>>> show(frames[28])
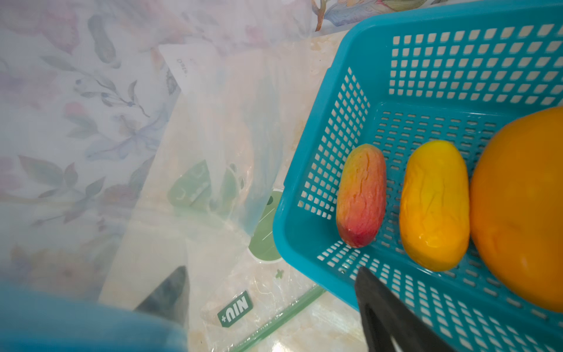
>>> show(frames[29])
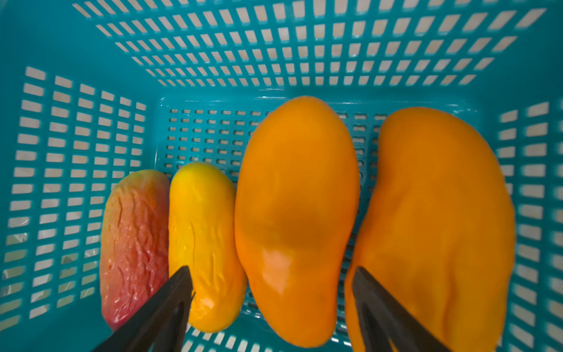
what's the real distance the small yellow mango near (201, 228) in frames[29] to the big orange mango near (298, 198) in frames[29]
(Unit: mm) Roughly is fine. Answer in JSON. {"result_mm": 68}
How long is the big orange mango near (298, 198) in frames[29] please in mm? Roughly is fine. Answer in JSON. {"result_mm": 134}
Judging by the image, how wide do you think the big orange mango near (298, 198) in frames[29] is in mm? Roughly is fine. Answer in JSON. {"result_mm": 71}
